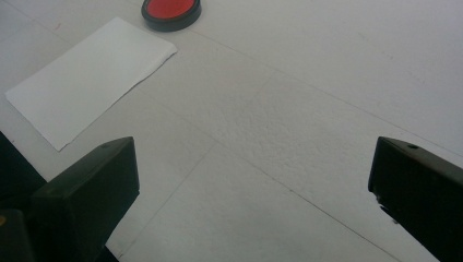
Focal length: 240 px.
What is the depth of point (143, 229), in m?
0.17
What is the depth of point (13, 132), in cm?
21.8
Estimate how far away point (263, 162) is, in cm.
18.3
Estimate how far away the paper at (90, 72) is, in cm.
24.3
